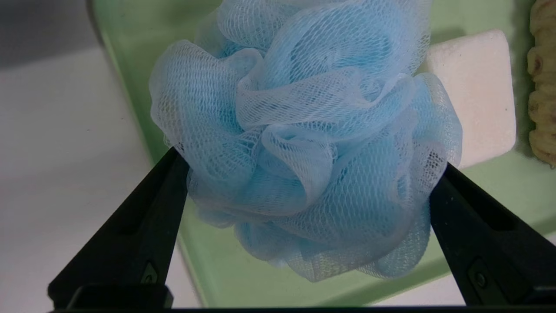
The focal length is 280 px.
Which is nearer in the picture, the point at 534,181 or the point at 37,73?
the point at 37,73

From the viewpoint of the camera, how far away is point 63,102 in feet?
0.551

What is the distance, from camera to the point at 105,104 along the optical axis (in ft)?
0.564

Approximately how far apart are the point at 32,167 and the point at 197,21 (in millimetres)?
136

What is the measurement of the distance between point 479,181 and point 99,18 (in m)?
0.293

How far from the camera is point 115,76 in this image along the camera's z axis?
171mm

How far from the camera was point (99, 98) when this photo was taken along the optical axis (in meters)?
0.171

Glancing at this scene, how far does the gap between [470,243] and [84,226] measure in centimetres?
20.9

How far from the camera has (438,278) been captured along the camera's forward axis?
0.769ft

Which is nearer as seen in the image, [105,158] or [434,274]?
[105,158]

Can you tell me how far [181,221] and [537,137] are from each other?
27.3 cm

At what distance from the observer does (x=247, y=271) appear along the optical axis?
203 mm

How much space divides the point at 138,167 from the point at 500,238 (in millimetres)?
184

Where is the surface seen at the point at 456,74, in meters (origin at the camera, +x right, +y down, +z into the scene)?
(0.114, -0.053, 0.177)

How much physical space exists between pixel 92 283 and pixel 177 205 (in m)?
0.040

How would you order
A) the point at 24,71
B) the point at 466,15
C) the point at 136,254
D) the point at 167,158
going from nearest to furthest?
the point at 136,254 < the point at 167,158 < the point at 24,71 < the point at 466,15

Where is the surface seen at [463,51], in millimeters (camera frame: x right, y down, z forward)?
(118, -67, 176)

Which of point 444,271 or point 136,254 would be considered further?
point 444,271

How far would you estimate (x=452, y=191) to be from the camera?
8.9cm

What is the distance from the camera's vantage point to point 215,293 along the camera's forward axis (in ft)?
0.659

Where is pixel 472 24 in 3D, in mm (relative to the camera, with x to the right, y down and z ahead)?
(143, -98, 203)

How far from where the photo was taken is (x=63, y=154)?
0.564ft

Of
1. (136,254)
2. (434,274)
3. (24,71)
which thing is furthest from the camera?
(434,274)
